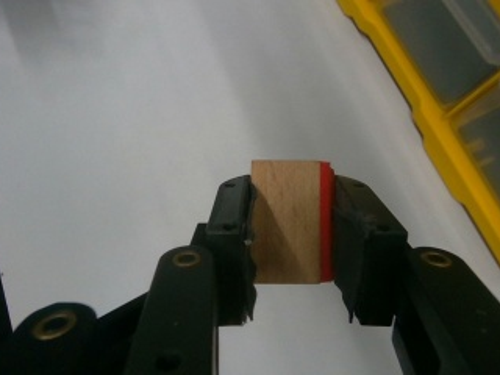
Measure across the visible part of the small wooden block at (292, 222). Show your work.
Real size ~ 3.4 cm
Opposite edges: (292, 161), (292, 283)
Apparent size = 283 - 161 = 122 px
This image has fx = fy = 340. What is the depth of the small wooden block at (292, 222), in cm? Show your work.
Distance = focal length * real size / apparent size = 340 * 3.4 / 122 = 9.5 cm
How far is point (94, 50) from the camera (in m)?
0.296
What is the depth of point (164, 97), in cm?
28.7
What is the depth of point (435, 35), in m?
0.242
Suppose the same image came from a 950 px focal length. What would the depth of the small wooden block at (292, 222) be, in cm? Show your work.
Distance = focal length * real size / apparent size = 950 * 3.4 / 122 = 26.5 cm
